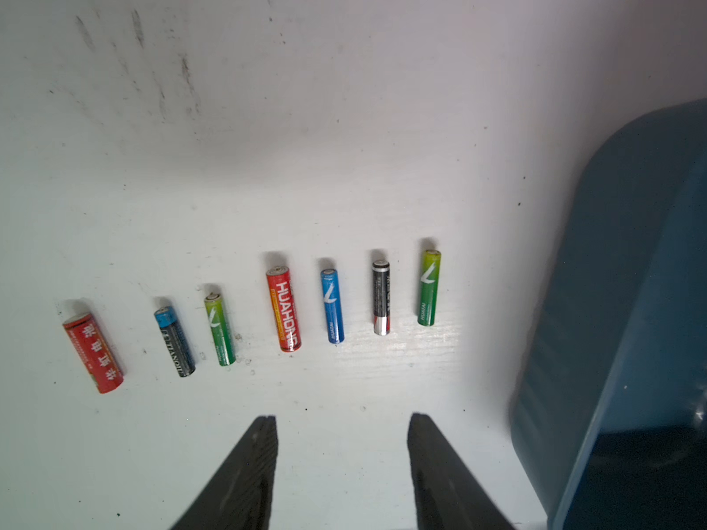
* **closer object to fingertips the blue battery at (329, 274) vs the red battery at (82, 328):** the blue battery
